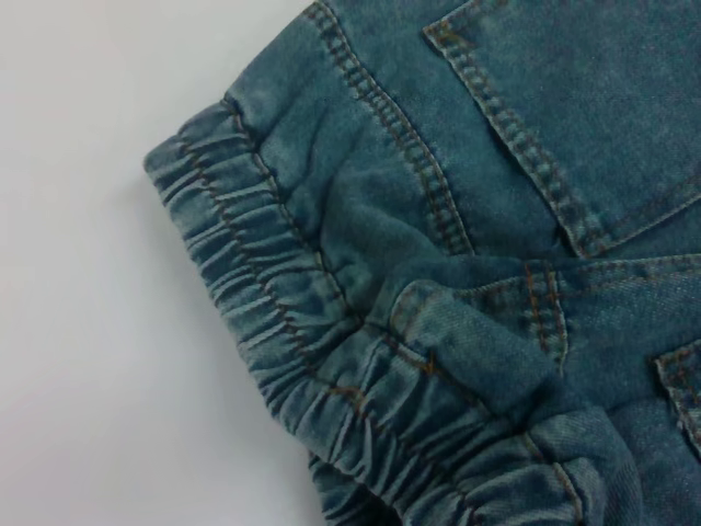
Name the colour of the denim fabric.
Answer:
Faded teal blue
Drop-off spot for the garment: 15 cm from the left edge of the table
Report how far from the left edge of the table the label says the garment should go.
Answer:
15 cm
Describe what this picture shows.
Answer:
A crumpled denim garment with a gathered elastic band, visible stitching and patch pockets lies on a plain white surface.
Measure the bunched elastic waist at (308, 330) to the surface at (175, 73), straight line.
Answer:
13.2 centimeters.
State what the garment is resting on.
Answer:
The garment is lying on a plain, pale surface.
